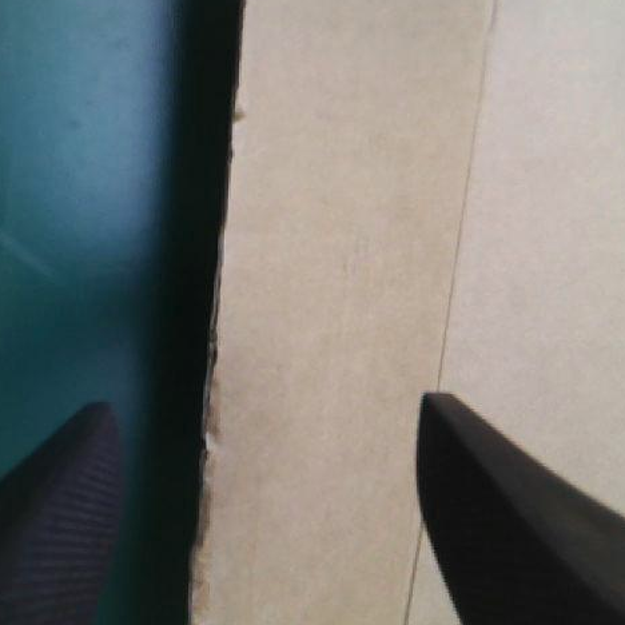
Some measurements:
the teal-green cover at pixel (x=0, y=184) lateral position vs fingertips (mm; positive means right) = -69
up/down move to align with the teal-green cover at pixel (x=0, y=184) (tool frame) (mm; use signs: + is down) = -32
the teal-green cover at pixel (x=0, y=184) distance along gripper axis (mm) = 69
